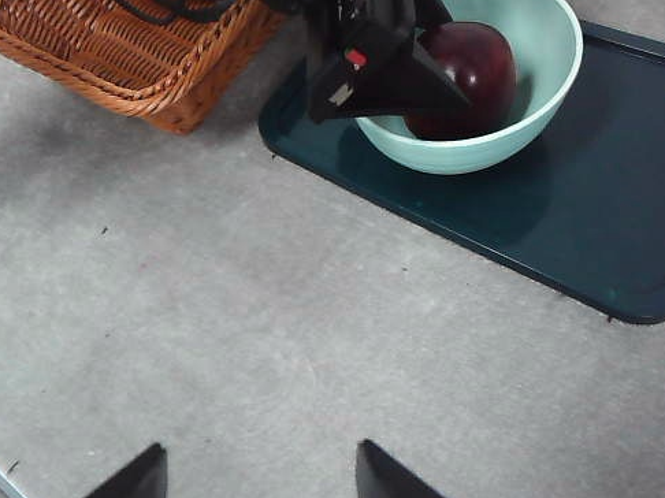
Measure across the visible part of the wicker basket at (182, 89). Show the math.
Physical size: about 16.2 cm
Edges: (4, 55), (245, 64)
Size in pixels = sqrt((245 - 4)^2 + (64 - 55)^2) = 241 px
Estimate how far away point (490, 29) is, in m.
0.32
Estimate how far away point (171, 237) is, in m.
0.39
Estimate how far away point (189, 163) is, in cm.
41.5
